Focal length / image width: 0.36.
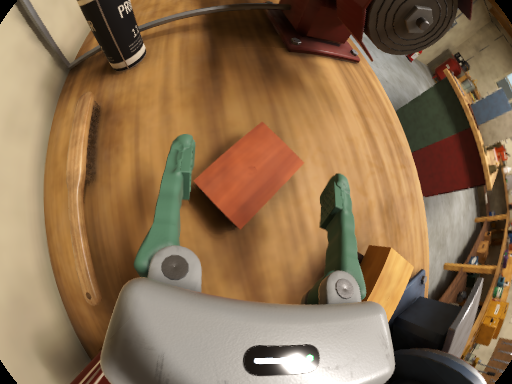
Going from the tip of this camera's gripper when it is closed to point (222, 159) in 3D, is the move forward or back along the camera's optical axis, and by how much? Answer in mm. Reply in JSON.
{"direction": "forward", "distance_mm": 31}

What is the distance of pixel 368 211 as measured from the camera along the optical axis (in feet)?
0.736

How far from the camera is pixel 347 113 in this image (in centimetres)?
24.5

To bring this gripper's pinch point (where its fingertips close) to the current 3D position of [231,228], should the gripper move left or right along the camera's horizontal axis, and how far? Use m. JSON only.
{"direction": "left", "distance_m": 0.031}

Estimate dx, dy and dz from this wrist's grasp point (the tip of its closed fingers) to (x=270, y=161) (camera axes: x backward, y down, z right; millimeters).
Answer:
(-38, -12, 8)

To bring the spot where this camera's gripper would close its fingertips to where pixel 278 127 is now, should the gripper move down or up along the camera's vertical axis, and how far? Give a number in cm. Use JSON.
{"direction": "up", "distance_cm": 6.3}

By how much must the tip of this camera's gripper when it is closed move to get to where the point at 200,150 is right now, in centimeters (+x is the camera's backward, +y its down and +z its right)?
(-6.4, -3.0, -6.8)

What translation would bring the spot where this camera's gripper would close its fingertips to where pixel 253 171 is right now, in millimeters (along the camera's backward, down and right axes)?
(-34, -2, -8)

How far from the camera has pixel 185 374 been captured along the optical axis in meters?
0.023

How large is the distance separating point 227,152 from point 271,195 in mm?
57

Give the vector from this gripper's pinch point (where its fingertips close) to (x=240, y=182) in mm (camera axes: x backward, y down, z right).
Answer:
(-31, 9, -19)

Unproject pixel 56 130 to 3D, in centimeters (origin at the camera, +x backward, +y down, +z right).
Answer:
(-16.2, -10.2, -33.0)

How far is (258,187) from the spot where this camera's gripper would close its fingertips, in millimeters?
35

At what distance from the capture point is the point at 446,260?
139.3 centimetres

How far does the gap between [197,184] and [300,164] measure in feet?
0.329

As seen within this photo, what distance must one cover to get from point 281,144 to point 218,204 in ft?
0.276

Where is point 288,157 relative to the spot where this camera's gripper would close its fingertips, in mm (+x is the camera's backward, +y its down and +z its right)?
(-42, -17, 26)

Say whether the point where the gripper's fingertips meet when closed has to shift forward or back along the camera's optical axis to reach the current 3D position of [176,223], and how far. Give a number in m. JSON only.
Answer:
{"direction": "back", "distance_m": 0.064}

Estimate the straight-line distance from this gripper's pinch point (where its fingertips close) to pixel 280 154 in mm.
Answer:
49

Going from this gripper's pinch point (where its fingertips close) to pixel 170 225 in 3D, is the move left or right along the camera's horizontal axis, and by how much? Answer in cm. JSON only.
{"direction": "left", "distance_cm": 3.9}
